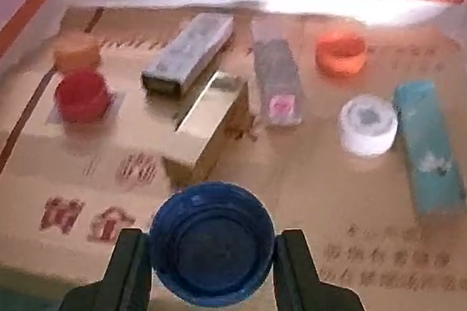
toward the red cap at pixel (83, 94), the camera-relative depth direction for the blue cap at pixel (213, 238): farther
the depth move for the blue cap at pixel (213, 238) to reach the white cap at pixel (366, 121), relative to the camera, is farther
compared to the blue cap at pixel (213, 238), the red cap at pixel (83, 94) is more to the left in this shot.
